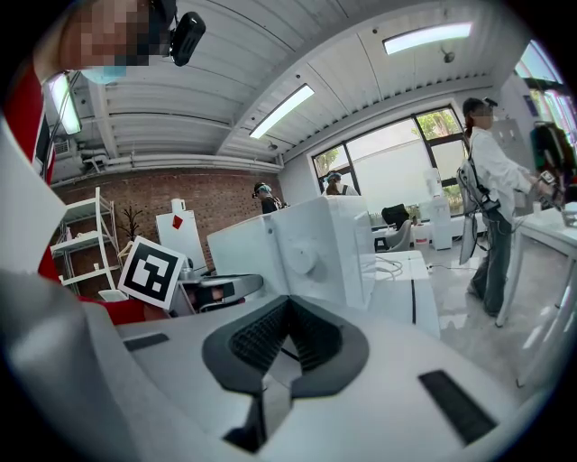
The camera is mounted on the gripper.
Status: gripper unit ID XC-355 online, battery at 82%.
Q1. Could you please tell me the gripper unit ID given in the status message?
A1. The gripper unit ID is XC-355.

Q2. Guess how far the point at column 375, row 214 is from the lens.
A2. 2.54 m.

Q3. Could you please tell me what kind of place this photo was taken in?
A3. It looks like an indoor workshop or lab with a brick wall, large windows and white worktables.

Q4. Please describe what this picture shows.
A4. A wide-angle view past a dark gripper shows a bright room with white furniture, a black-and-white square marker, shelves by a brick wall, and several people, one standing at a table on the right.

Q5. The point at column 357, row 168 is how far from the camera?
A5. 2.57 m.

Q6. How far into the scene is the point at pixel column 301, row 258, counting from the camera?
A6. 0.17 m.

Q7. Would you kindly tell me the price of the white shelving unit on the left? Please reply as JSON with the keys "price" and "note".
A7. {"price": null, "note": "The price of the shelving unit can't be told from the photo."}

